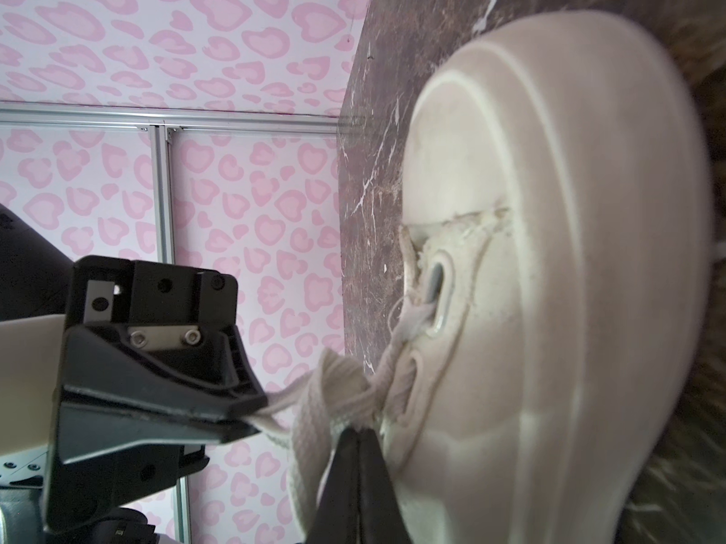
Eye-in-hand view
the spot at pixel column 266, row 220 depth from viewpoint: 74.1 cm
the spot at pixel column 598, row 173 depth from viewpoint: 6.4 cm
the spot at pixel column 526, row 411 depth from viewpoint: 7.1 cm
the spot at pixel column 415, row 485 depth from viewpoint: 8.7 cm
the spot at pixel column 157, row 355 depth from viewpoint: 12.9 cm
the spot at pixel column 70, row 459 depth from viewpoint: 10.7 cm
